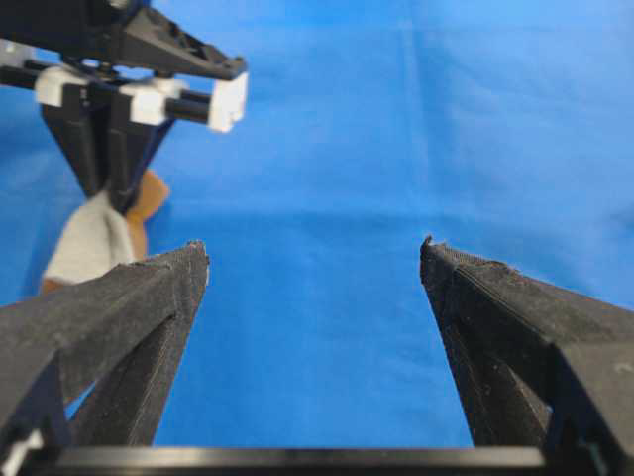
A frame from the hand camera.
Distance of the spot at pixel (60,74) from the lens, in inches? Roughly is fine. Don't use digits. twelve inches
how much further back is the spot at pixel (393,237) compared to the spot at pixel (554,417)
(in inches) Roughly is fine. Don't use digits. thirteen inches
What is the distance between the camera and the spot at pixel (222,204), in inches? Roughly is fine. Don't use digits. seventeen inches
